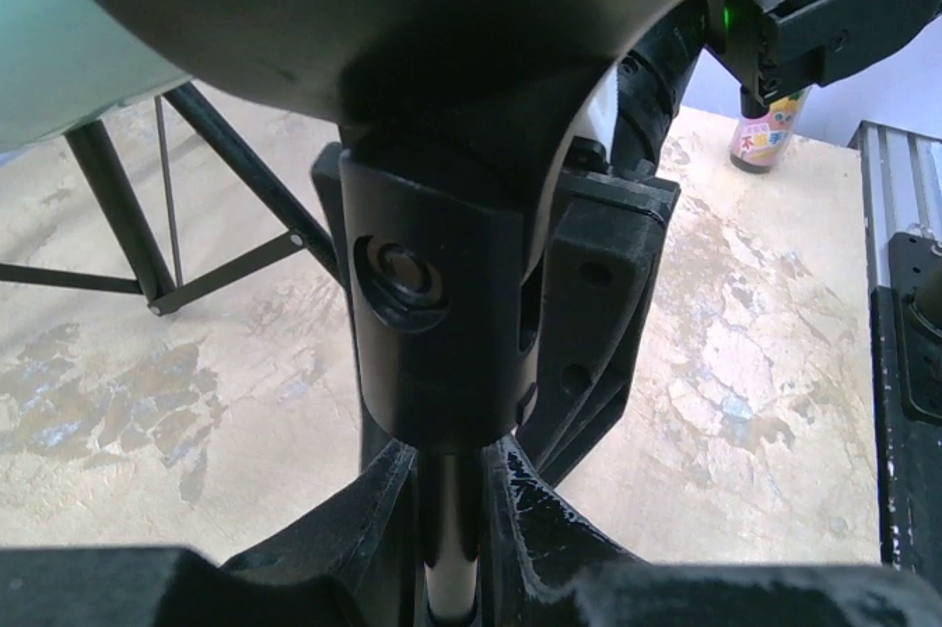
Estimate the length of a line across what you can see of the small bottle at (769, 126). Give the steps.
Actual span ≈ 4.5 cm
Edges: (745, 117), (791, 135)
Span in pixels = sqrt((791 - 745)^2 + (135 - 117)^2) = 49 px
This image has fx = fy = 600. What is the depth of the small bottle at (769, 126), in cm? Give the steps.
Depth = focal length * actual span / span in pixels = 600 * 4.5 / 49 = 55.1 cm
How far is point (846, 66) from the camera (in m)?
0.191
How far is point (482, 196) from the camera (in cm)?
6.9
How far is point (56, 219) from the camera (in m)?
0.462
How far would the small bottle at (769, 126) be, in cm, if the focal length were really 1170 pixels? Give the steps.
Depth = focal length * actual span / span in pixels = 1170 * 4.5 / 49 = 107.4 cm
